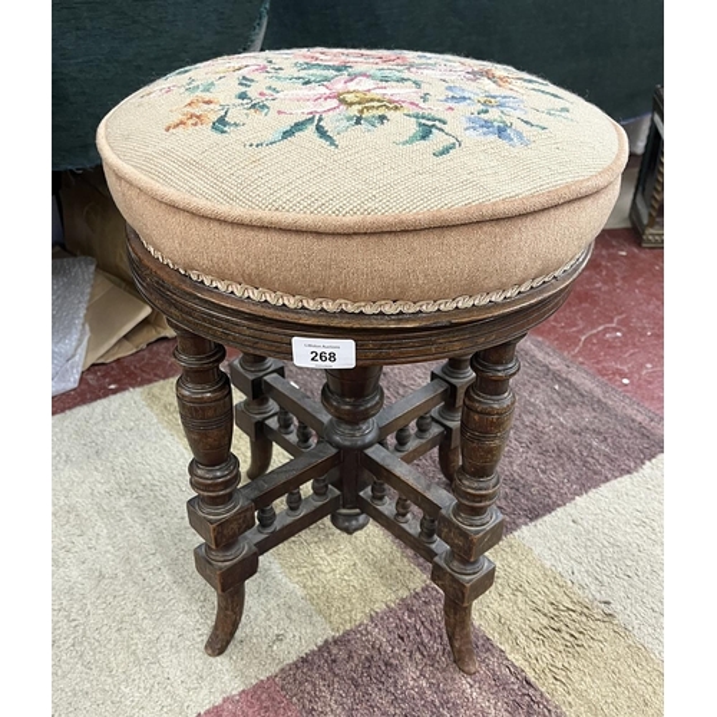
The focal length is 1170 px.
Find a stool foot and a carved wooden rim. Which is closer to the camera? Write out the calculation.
Stool foot: pixel (461, 634), depth ≈ 102.2 cm
Carved wooden rim: pixel (360, 327), depth ≈ 81.3 cm
Compare the depths: 81.3 < 102.2
Answer: carved wooden rim
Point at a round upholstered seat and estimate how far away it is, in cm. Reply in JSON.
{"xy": [360, 178], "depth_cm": 78.3}
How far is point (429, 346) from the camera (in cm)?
83.5
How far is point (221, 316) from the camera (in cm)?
84.0
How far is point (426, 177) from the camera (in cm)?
78.7
